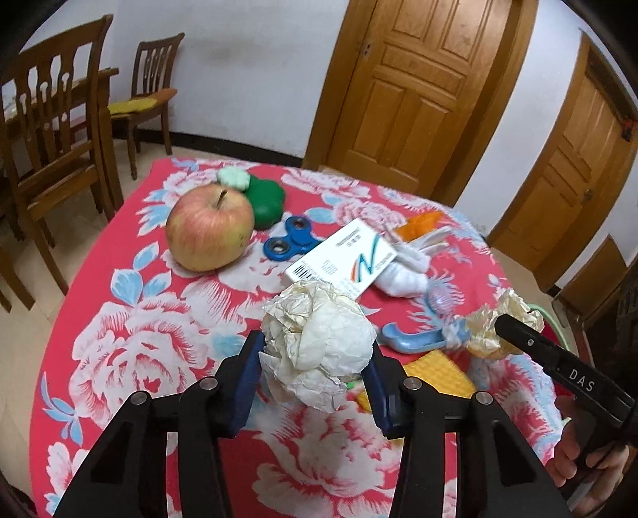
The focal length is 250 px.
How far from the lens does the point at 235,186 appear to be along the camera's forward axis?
238mm

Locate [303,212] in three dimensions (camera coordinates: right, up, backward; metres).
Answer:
(-0.012, 0.072, -0.291)

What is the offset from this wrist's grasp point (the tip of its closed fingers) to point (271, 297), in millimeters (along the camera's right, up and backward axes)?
(-34, 14, -70)

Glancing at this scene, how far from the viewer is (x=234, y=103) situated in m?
1.235

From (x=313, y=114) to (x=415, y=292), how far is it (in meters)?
1.365

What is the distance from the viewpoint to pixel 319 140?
1364mm

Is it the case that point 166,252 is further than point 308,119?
No

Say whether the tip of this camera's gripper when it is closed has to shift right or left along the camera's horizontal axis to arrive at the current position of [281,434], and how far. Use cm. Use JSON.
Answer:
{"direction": "left", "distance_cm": 2.0}

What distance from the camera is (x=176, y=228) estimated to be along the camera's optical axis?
15.7cm

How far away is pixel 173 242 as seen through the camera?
0.163 metres

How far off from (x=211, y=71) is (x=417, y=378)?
1793 mm

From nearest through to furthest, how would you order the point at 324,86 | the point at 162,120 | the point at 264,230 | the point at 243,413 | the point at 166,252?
the point at 243,413 < the point at 166,252 < the point at 264,230 < the point at 324,86 < the point at 162,120

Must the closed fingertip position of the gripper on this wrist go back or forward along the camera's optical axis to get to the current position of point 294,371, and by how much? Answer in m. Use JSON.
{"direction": "back", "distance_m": 0.040}

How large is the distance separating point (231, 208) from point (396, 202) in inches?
11.16

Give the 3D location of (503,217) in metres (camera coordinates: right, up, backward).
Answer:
(1.260, 0.367, -1.251)

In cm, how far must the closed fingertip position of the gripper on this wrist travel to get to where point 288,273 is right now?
5.5

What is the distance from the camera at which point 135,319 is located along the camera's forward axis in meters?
0.155

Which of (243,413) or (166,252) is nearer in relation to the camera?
(243,413)

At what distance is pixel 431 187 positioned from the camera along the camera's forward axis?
4.934 feet

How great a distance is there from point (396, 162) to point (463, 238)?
53.89 inches

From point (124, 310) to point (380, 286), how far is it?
8.88 inches

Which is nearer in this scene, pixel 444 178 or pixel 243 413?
pixel 243 413

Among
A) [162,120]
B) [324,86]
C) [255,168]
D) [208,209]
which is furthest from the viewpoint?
[162,120]

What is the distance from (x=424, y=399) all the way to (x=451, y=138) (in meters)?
1.701

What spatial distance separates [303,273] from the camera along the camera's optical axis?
172 millimetres

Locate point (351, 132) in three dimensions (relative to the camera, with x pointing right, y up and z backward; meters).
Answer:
(0.254, 0.950, -1.460)

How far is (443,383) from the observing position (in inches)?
6.00
